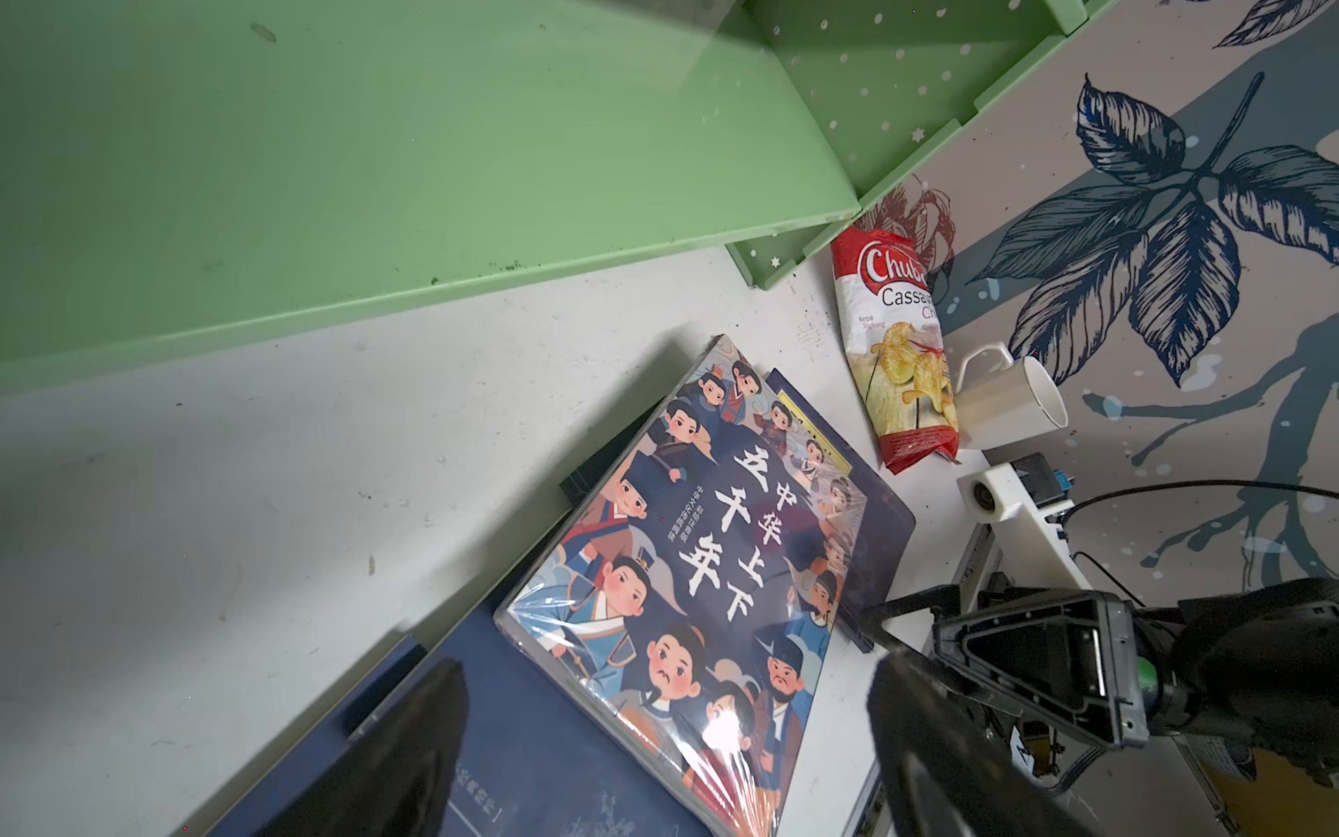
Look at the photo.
(1) Which direction, left or right, is a sideways-moving arm going if it passes over the colourful cartoon book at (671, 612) before the red crisp packet at (886, 303)?
Solution: Right
(2) If someone viewed this photo upside down, would the colourful cartoon book look lower than the red crisp packet at (886, 303) to them?
Solution: No
(3) If the red crisp packet at (886, 303) and the colourful cartoon book were accidentally swapped, on which side of the colourful cartoon book would the red crisp packet at (886, 303) then be, right or left?
Solution: Left
(4) A time-of-flight sensor at the camera times light round trips. Which gives the shorter round trip: the red crisp packet at (886, 303) or the colourful cartoon book?
Solution: The colourful cartoon book
(5) First claim: the red crisp packet at (886, 303) is nearer the camera than the colourful cartoon book. Second claim: the colourful cartoon book is nearer the camera than the red crisp packet at (886, 303). Which is false, the second claim or the first claim?
Solution: The first claim
(6) Treating the image as a 2D array with row 0 at the bottom, is the colourful cartoon book in a higher-numbered row than the red crisp packet at (886, 303)?
Solution: No
